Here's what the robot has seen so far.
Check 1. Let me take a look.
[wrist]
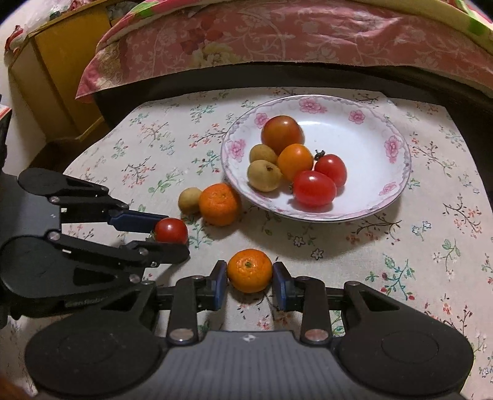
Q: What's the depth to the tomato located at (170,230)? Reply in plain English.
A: The z-distance from the camera to the tomato located at (170,230) is 17.1 cm.
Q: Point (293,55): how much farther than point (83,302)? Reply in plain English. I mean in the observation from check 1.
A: Along the optical axis, point (293,55) is offset behind point (83,302) by 17.8 cm.
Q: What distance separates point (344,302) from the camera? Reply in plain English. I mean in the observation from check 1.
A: The camera depth at point (344,302) is 8.5 cm.
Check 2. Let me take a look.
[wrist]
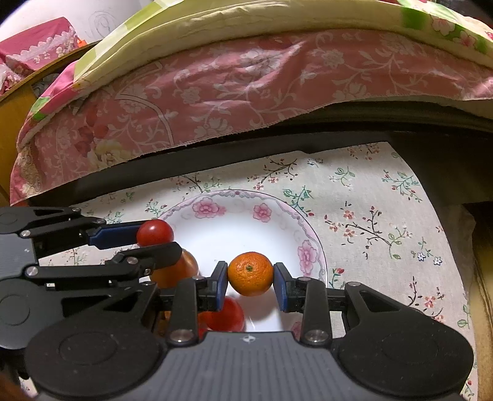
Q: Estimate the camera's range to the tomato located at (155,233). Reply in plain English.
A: Measured from the camera, the tomato located at (155,233) is 15.3 cm away.
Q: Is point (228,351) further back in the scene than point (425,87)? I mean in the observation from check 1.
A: no
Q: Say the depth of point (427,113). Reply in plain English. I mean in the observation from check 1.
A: Point (427,113) has a depth from the camera of 23.0 cm.
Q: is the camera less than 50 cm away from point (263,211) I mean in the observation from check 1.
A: yes
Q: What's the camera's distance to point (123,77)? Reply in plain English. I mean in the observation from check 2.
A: Relative to the camera, point (123,77) sits at a depth of 22.5 cm.
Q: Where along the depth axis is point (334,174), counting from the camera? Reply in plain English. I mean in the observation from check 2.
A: The estimated depth of point (334,174) from the camera is 23.3 cm.
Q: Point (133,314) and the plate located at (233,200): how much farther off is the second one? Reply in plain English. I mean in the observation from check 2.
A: The additional distance from the camera to the plate located at (233,200), beyond point (133,314), is 15.4 cm.
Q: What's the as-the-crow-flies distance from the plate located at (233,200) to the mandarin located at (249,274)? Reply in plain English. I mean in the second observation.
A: In the real scene, the plate located at (233,200) and the mandarin located at (249,274) are separated by 9.9 cm, point to point.
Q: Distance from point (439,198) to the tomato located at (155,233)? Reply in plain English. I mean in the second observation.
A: Taking depth into account, the tomato located at (155,233) and point (439,198) are 29.1 cm apart.
